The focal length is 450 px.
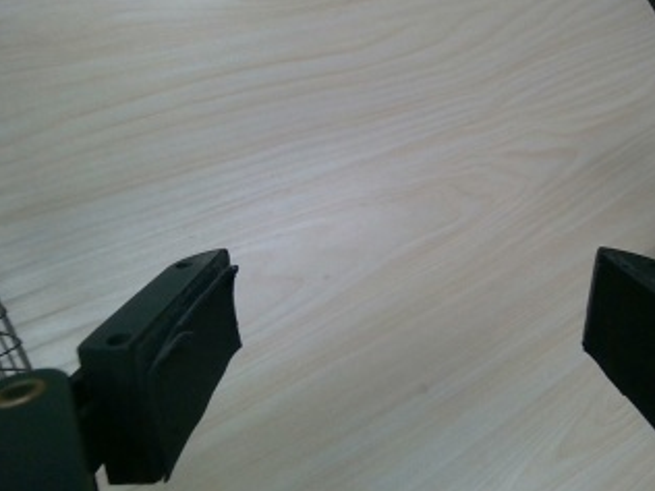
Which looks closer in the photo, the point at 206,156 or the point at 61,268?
the point at 61,268

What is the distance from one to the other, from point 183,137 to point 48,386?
214 mm

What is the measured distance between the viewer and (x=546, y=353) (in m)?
0.28

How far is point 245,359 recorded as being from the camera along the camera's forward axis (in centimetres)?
23.4

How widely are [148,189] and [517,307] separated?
0.23m

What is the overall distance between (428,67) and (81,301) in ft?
0.85

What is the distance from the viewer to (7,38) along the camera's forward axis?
24.8 cm

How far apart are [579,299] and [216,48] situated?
0.29 meters

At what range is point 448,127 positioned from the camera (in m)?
0.30

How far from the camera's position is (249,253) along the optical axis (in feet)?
0.82

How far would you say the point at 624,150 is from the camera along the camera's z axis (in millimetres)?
344

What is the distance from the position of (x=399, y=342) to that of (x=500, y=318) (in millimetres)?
72

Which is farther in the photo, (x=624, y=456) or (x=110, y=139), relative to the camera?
(x=624, y=456)

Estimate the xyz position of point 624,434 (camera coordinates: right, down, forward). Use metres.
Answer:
(0.195, 0.124, 0.277)

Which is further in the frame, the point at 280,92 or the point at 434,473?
the point at 280,92

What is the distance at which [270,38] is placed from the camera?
0.945 ft

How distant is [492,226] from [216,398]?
0.651ft

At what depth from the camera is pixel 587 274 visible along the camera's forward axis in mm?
303

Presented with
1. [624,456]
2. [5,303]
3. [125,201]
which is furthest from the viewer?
[624,456]

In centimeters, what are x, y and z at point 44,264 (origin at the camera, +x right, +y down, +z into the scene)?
(-13.4, 0.9, 22.4)

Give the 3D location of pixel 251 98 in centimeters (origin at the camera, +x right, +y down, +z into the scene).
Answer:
(-4.5, -8.9, 27.4)

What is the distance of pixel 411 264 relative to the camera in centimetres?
27.1

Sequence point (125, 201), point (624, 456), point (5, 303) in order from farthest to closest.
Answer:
1. point (624, 456)
2. point (125, 201)
3. point (5, 303)
